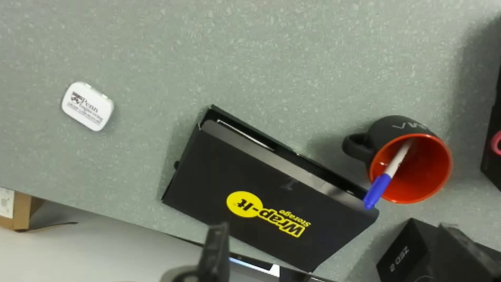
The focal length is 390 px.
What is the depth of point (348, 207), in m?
0.501
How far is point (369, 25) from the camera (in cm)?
44.8
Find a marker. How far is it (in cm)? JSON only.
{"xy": [381, 183], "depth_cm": 44.2}
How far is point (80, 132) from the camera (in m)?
0.539
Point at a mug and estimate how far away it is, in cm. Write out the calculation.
Location: (423, 173)
Endpoints: (374, 123), (433, 194)
Apparent span = sqrt((433 - 374)^2 + (194 - 123)^2) = 92 px
Physical span: about 11.0 cm
Depth = focal length * physical span / apparent span = 390 * 11.0 / 92 = 46.6 cm
